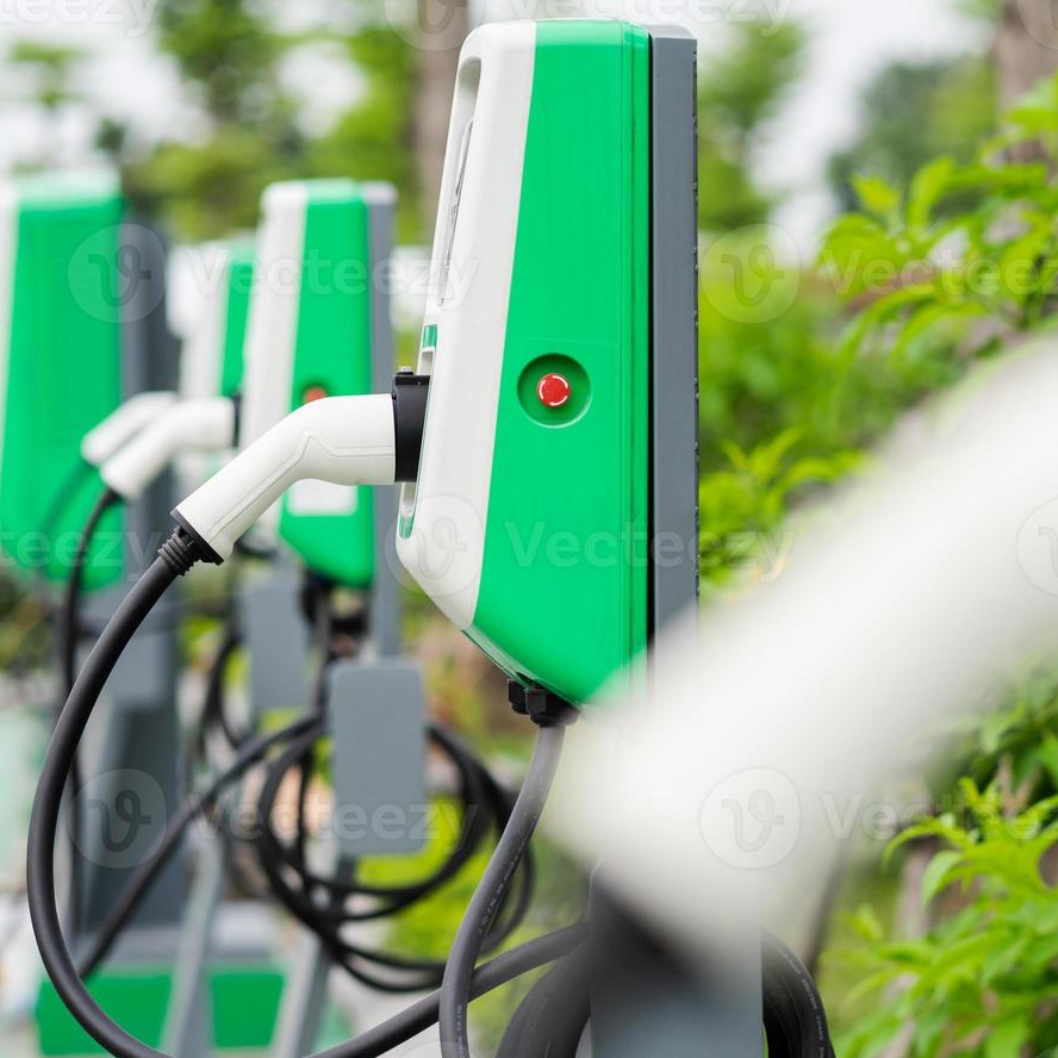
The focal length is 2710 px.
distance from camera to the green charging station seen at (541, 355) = 1.64 metres
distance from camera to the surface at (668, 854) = 1.64 metres
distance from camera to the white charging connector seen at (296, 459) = 1.72 metres
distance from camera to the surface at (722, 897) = 1.68 metres
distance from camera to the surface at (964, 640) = 1.57 metres
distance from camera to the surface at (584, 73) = 1.64 metres
